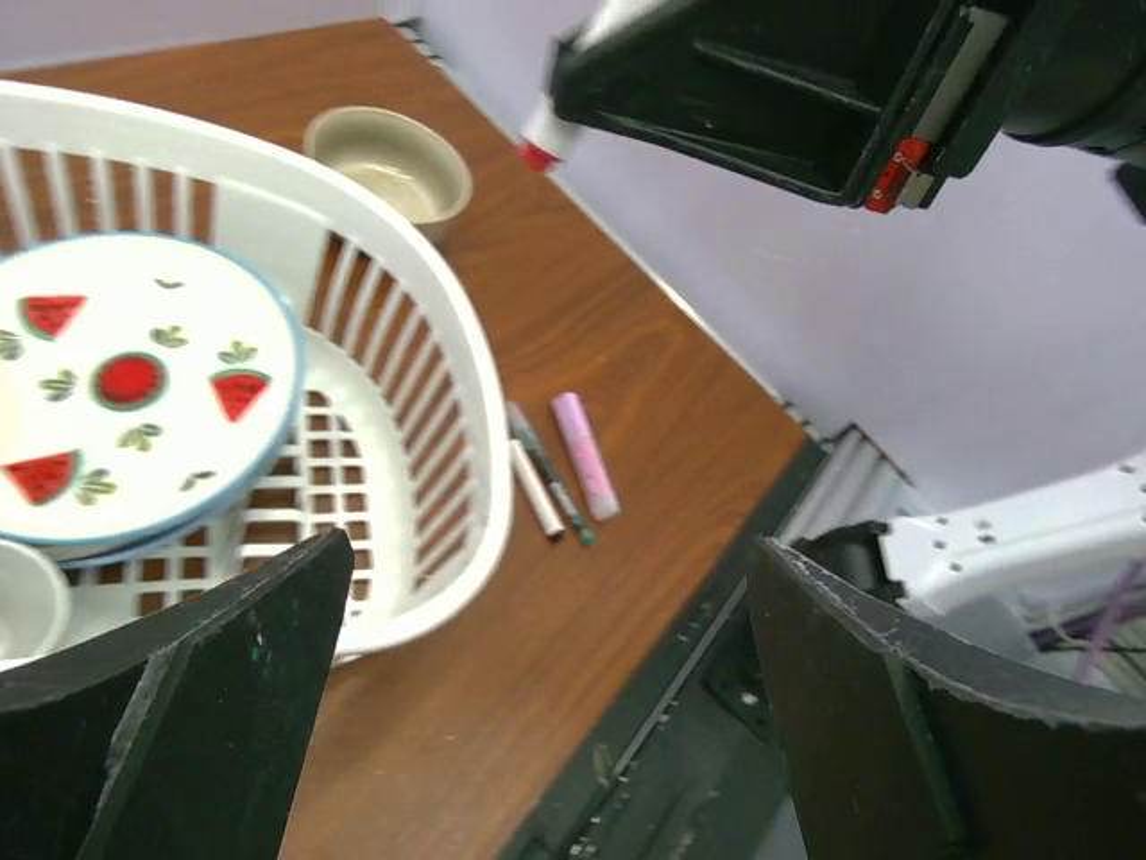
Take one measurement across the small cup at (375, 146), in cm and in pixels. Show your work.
Real span ~ 14.5 cm
Opposite edges: (324, 111), (464, 207)
Apparent span = sqrt((464 - 324)**2 + (207 - 111)**2) = 170 px
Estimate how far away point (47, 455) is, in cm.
37.2
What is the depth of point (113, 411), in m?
0.39
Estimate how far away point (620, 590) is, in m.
0.57
